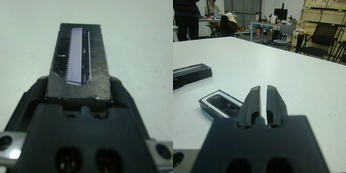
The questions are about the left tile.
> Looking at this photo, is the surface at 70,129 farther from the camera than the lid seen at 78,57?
No.
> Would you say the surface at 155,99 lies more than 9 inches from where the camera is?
No.
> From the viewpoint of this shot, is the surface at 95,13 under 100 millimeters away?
No.
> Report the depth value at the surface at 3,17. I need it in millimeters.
About 176 millimeters.
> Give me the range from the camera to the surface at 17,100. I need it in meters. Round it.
About 0.10 meters.
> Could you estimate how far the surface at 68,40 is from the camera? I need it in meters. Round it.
About 0.11 meters.
